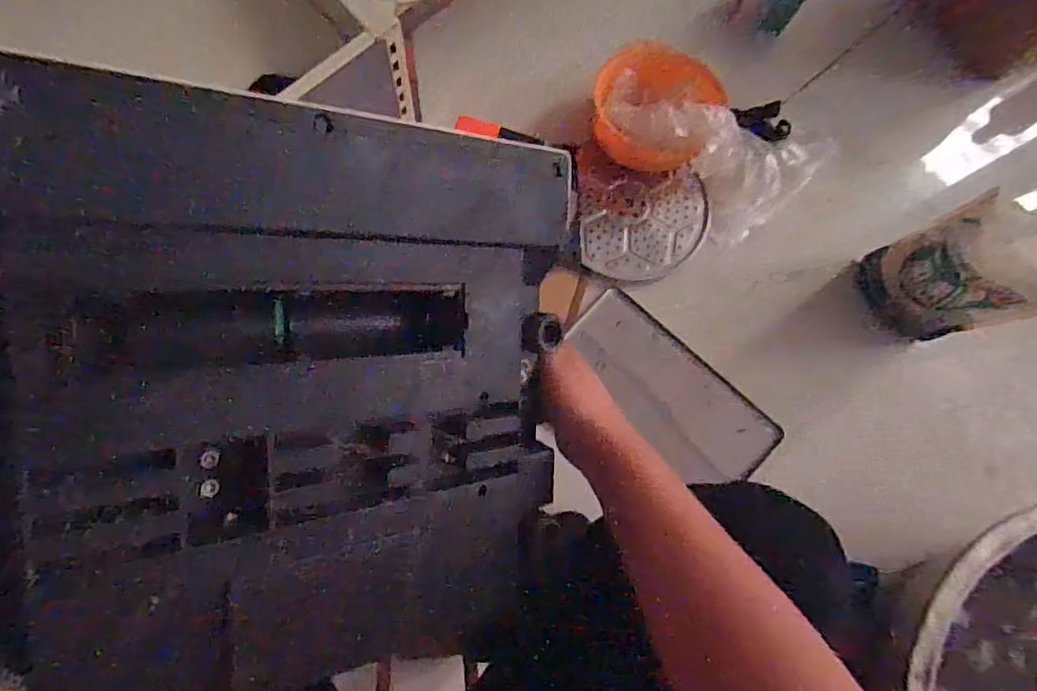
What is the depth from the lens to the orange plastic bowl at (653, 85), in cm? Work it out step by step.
Edge pixels: (592, 104), (728, 104)
Actual size across the view ≈ 20.2 cm
Apparent size = 728 - 592 = 136 px
Focal length ≈ 550 px
Distance from the camera = focal length · actual size / apparent size = 550 · 20.2 / 136 = 81.7 cm
